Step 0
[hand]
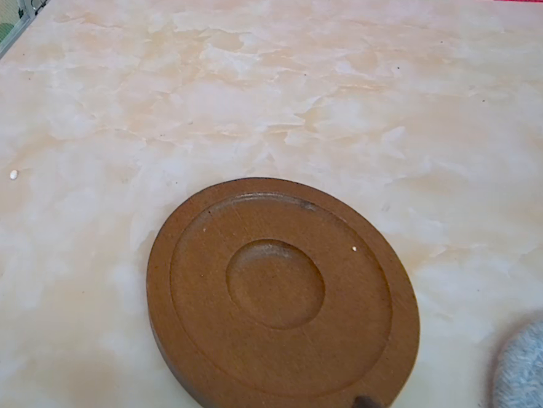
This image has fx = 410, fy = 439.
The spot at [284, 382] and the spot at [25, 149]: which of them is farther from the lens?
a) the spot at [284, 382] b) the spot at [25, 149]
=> b
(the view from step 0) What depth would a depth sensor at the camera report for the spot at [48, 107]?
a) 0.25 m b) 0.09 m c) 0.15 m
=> a
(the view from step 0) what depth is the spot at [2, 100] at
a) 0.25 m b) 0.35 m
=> a
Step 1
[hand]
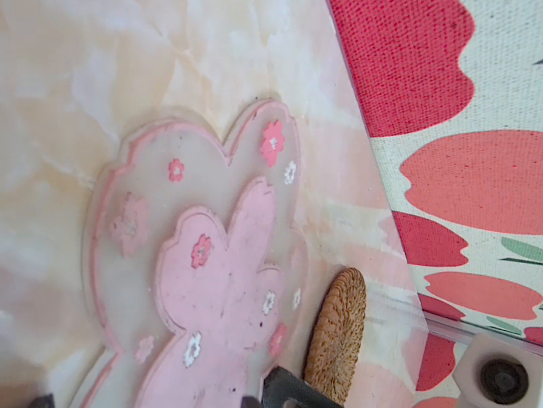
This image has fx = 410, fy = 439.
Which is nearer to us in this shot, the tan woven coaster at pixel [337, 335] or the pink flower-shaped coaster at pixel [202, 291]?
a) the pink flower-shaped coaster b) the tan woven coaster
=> a
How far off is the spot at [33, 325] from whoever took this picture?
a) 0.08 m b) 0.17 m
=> a
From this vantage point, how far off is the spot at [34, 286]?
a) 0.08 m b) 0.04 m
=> a
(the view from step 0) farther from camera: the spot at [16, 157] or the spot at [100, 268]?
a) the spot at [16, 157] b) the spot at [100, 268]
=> a
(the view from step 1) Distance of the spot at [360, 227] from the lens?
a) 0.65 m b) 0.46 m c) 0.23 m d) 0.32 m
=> d
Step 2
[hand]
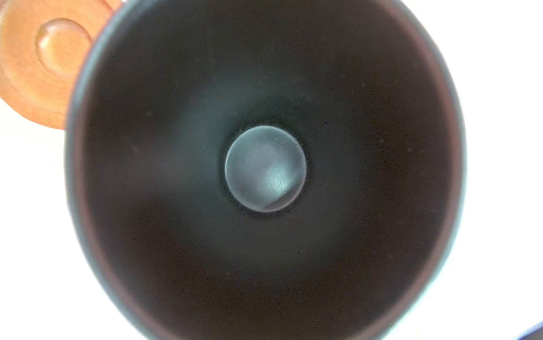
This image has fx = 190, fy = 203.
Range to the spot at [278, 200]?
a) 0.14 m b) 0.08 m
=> a
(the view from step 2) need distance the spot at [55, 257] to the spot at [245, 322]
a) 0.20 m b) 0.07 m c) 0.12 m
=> a
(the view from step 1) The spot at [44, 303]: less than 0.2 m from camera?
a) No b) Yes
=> b
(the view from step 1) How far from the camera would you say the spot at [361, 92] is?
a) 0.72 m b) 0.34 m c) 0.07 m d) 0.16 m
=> b
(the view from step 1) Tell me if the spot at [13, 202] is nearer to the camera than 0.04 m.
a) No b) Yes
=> a
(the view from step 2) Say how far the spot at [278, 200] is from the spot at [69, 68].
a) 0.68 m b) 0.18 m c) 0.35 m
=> b
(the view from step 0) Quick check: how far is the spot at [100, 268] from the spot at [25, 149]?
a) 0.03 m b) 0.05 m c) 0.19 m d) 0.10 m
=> d
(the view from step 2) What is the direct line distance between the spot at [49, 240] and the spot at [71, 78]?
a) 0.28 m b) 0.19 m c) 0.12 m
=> c
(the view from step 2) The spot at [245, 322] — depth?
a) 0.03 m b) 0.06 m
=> b
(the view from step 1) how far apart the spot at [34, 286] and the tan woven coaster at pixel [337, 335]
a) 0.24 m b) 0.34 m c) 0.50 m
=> a
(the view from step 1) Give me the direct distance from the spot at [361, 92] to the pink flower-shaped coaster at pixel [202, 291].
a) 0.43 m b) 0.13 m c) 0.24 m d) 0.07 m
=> c
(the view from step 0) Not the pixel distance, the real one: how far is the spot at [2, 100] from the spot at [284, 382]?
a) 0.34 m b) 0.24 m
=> b
